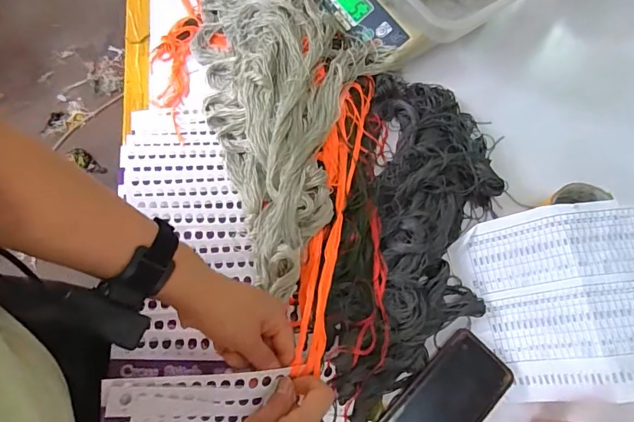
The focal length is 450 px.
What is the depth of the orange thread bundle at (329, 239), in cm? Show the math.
Edges: (354, 82), (299, 376)
True size ≈ 37.2 cm
Apparent size = √((354 − 299)² + (376 − 82)²) = 299 px
Depth = focal length × true size / apparent size = 450 × 37.2 / 299 = 56.0 cm
